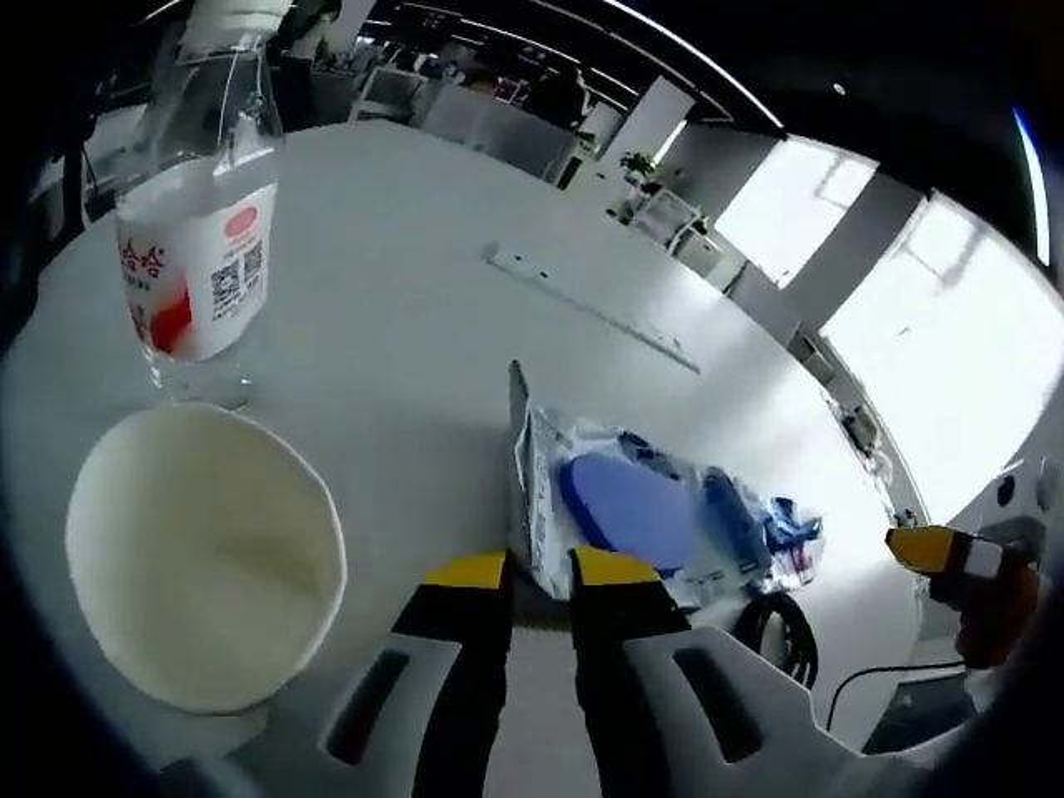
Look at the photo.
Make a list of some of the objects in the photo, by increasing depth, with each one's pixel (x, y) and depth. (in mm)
1. white ruler: [524, 268], 358 mm
2. green potted plant: [639, 167], 2836 mm

